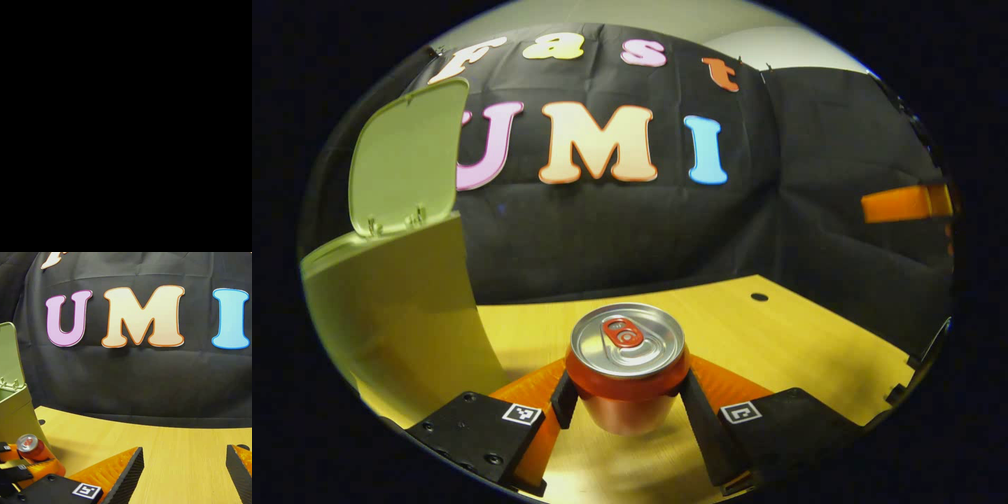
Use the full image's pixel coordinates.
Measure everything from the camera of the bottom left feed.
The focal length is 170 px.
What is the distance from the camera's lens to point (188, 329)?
1.993ft

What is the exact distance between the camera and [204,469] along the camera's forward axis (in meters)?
0.41

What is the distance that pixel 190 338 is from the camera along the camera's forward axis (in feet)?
2.02

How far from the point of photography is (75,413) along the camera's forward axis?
0.93 m

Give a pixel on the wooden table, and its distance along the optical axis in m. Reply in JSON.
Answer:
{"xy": [175, 495], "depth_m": 0.340}

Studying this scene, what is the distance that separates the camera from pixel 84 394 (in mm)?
861

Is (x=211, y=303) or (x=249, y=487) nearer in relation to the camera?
(x=249, y=487)

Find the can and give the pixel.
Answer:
(30,446)

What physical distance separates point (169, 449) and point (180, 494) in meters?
0.21

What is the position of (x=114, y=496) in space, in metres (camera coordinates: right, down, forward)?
(-0.013, 0.071, 0.074)

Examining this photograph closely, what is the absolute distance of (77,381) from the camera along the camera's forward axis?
2.764ft

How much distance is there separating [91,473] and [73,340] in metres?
0.76

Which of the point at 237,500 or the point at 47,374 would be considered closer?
the point at 237,500

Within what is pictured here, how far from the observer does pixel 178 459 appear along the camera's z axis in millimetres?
479

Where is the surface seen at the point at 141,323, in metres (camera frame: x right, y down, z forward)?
(0.052, -0.244, 0.654)

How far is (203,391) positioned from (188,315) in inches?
14.16

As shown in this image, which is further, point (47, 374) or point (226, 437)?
point (47, 374)

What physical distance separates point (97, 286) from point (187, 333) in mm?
459

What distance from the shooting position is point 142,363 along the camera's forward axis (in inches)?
27.92
